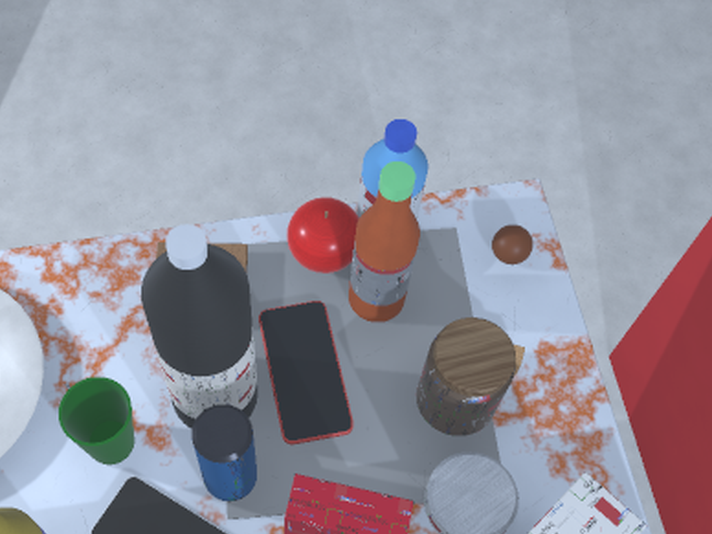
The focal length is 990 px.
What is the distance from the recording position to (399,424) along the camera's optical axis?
0.992 meters

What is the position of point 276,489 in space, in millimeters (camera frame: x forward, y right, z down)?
(952, -77, 216)

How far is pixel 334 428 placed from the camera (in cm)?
97.7

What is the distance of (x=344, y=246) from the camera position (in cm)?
101.6

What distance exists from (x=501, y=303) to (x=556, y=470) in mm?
186

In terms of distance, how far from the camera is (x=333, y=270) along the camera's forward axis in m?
1.037

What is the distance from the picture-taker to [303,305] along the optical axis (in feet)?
3.409

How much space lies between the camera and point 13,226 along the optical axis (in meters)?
1.793

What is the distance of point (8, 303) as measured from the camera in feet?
3.303

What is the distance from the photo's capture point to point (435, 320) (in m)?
1.049

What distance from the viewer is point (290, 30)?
6.719 feet

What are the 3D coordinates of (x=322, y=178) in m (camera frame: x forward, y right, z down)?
(1.880, -0.065, -0.166)

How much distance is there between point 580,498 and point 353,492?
183mm

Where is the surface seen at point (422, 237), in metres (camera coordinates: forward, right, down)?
(1.096, 0.073, -0.032)
